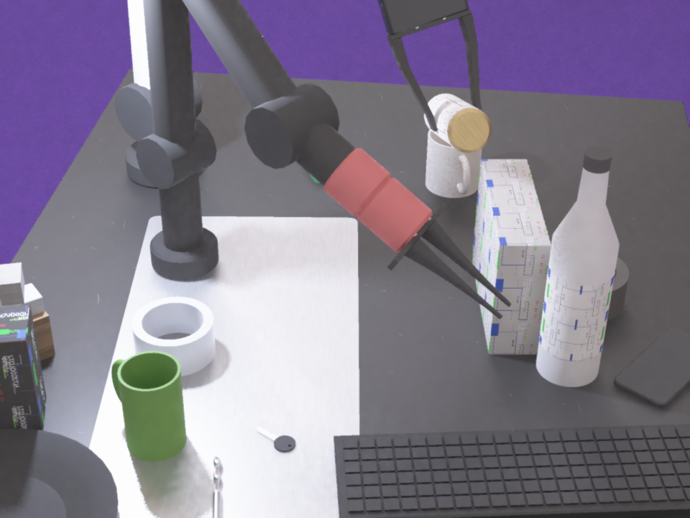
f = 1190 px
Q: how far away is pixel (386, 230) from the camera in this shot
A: ~1.27 m
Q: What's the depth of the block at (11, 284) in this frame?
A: ~1.41 m
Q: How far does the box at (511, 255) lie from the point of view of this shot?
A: ~1.40 m
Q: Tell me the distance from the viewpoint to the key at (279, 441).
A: ~1.35 m
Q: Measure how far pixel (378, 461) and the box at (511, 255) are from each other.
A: ~0.29 m
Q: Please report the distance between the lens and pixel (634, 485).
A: ~1.28 m
